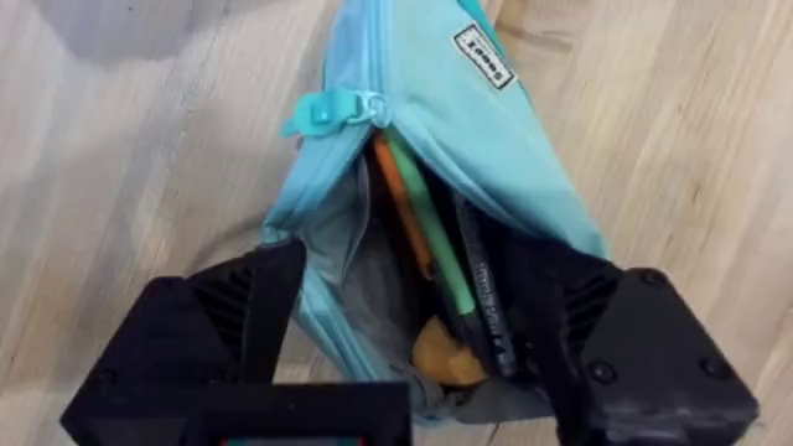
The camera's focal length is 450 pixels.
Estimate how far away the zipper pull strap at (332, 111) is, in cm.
18.6
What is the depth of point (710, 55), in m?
0.26
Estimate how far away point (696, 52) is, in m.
0.26
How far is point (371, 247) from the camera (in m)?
0.23
